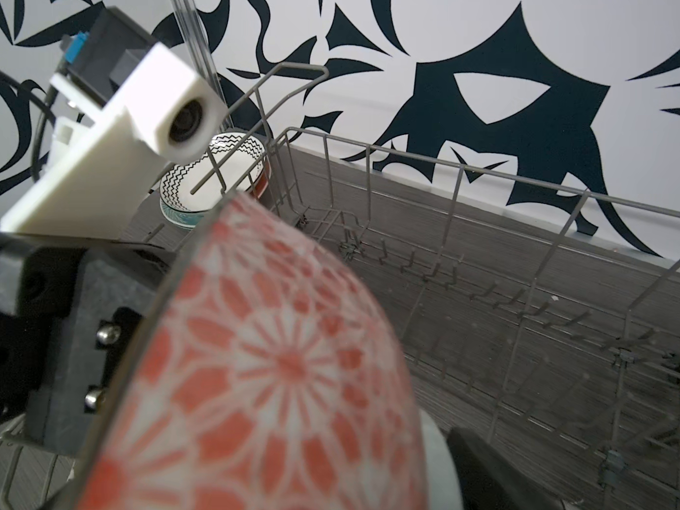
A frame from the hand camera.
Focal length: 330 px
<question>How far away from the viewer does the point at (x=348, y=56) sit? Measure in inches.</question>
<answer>About 21.5 inches.</answer>
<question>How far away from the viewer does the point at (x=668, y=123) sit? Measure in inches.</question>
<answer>About 16.0 inches.</answer>
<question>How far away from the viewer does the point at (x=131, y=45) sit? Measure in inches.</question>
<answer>About 4.3 inches.</answer>
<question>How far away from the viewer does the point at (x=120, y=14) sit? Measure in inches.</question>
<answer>About 4.3 inches.</answer>
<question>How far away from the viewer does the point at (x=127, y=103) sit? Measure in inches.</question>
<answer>About 4.2 inches.</answer>
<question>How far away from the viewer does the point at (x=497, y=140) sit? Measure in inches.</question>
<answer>About 20.1 inches.</answer>
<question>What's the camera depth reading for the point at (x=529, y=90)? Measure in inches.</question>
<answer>About 17.9 inches.</answer>
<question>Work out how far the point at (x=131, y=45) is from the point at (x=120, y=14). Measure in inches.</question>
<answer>About 0.5 inches.</answer>
